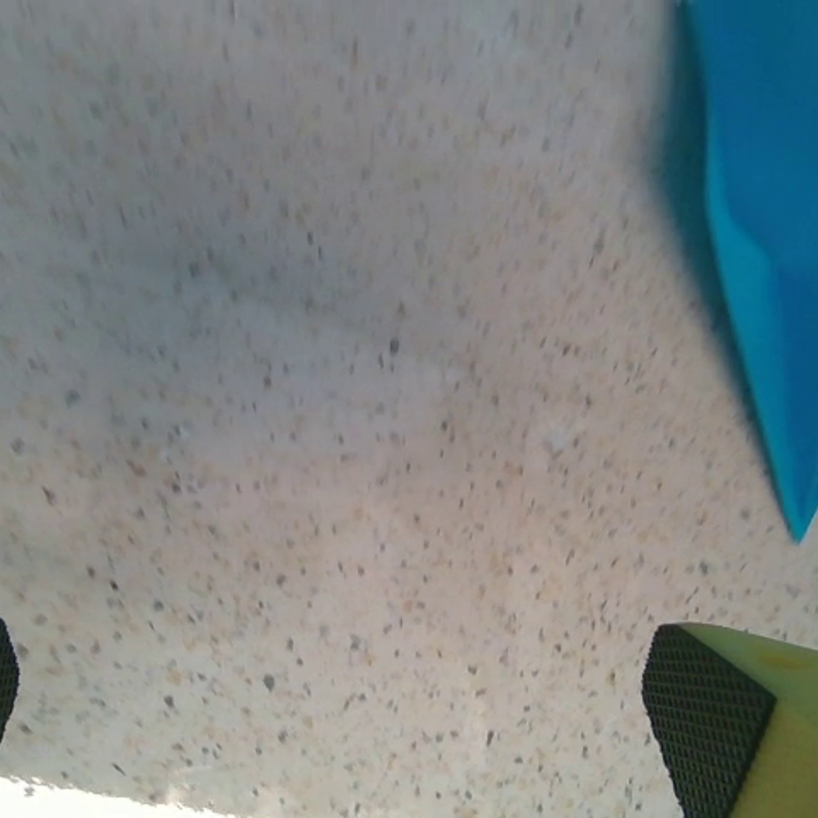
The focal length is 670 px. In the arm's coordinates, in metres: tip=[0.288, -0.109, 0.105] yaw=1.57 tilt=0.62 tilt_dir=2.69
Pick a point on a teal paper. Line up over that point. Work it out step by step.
Teal paper: at (784, 60)
Where the gripper would land: (226, 556)
Gap right in the image ≈ 0.181 m
Gap up in the image ≈ 0.162 m
Image right, in the arm's axes = (cos(yaw), sin(yaw)) = (cos(1.57), sin(1.57)) = (0.001, 1.000)
Image up, in the arm's axes = (-sin(yaw), cos(yaw)) = (-1.000, 0.001)
Move = gap right × image right + gap up × image up = 0.181 × (0.001, 1.000) + 0.162 × (-1.000, 0.001) = (-0.162, 0.181) m
New position = tip + move = (0.288, -0.109) + (-0.162, 0.181) = (0.126, 0.072) m
Length of the move = √((-0.162)² + 0.181²) = 0.243 m
Already lined up (within 0.02 m)? 0.243 ≥ 0.02, so no
